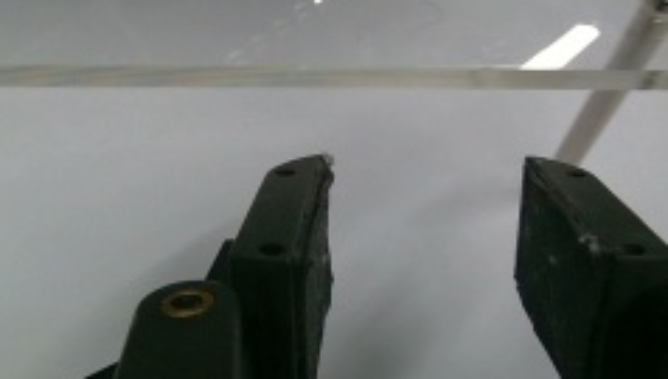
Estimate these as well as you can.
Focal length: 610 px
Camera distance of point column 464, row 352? It's 12.8 cm away.
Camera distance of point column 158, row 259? It's 12.8 cm away.
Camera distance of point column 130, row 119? It's 14.3 cm away.
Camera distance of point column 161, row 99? It's 14.7 cm away.
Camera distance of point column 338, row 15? It's 16.9 cm away.
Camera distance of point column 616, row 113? It's 16.7 cm away.
